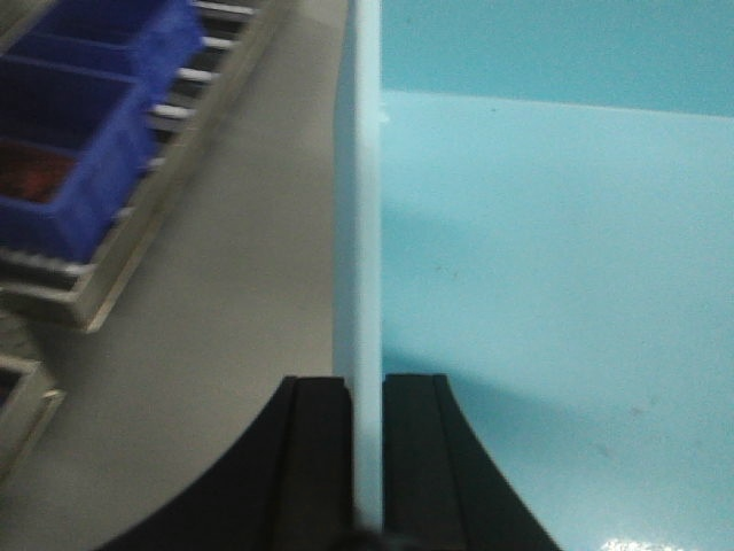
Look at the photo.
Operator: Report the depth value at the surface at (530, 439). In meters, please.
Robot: 0.203 m.
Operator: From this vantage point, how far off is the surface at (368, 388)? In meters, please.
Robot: 0.094 m.
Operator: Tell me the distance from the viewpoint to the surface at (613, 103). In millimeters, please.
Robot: 306 mm.
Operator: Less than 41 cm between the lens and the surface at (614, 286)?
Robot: Yep.
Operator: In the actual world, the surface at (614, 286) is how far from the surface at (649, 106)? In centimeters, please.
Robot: 14.3 cm.
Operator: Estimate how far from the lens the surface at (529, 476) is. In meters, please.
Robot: 0.198 m.
